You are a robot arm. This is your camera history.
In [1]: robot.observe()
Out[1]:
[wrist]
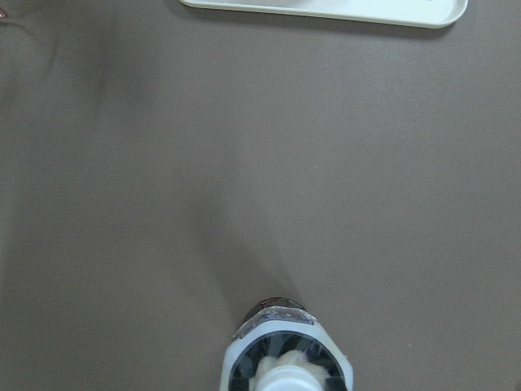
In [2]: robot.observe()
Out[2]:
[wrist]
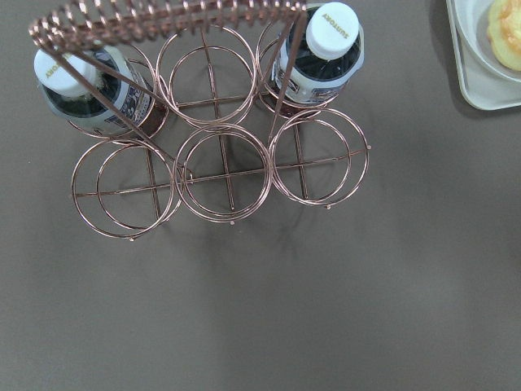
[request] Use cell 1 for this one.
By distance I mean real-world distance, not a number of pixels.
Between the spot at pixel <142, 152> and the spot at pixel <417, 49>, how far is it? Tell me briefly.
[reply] Around 29.2 cm.
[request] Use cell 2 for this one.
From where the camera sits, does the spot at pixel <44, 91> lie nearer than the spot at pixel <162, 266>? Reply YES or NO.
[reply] YES
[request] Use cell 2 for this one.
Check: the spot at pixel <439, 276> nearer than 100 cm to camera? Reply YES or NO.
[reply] YES
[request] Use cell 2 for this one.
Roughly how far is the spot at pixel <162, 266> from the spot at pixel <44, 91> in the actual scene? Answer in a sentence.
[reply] I get 24.2 cm.
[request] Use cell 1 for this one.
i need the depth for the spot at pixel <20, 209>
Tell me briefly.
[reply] Roughly 35.5 cm.
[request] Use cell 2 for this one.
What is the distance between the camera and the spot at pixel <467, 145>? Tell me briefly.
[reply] 45.8 cm from the camera.
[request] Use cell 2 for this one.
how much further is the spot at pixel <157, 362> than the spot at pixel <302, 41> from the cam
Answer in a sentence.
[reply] It's 19.0 cm farther away.
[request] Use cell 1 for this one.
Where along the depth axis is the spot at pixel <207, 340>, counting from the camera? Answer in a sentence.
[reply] It's about 33.5 cm away.
